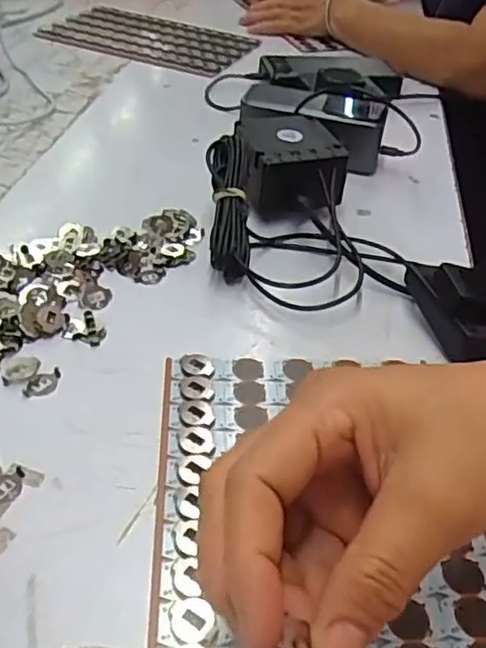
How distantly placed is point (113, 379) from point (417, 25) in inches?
23.35

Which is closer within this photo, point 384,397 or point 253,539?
point 253,539

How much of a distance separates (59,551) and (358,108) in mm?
431

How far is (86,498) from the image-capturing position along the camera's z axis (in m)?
0.312

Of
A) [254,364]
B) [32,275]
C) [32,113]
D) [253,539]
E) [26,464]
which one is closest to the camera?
[253,539]

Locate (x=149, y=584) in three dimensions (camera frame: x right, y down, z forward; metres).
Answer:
(-0.041, 0.112, 0.282)

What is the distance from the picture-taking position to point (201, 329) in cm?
40.5

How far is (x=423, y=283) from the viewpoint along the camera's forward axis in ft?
1.329

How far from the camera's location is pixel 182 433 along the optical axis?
337mm

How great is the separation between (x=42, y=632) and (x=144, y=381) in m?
0.143

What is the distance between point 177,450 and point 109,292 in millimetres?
138

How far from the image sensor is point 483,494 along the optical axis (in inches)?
7.89

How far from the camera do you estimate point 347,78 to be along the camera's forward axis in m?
0.636

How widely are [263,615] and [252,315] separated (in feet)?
0.841

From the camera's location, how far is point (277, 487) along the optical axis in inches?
7.72

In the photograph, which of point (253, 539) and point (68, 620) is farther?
point (68, 620)

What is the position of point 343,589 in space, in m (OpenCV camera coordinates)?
(0.029, 0.078, 0.191)

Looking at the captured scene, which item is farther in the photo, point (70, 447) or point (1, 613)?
point (70, 447)

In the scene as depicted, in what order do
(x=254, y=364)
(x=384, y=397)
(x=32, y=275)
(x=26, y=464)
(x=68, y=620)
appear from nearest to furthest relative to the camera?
(x=384, y=397) < (x=68, y=620) < (x=26, y=464) < (x=254, y=364) < (x=32, y=275)

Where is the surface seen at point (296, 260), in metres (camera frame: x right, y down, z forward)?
(0.040, -0.047, 0.475)

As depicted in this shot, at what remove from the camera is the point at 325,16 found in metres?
0.835

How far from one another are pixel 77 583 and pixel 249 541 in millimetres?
127

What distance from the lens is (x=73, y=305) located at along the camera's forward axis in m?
0.411
